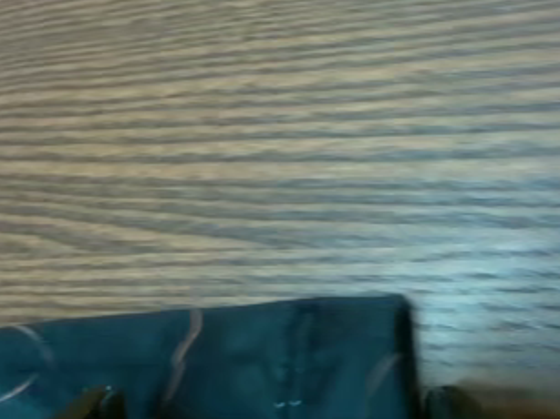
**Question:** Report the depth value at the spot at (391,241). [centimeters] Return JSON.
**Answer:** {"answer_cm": 11.3}

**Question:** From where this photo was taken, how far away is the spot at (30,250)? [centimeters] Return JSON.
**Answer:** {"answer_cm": 14.0}

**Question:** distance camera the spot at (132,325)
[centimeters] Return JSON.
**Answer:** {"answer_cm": 12.4}

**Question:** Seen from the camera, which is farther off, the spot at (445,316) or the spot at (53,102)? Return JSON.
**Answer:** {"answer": "spot at (53,102)"}

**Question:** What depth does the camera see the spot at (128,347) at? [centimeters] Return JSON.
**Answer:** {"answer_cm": 12.1}

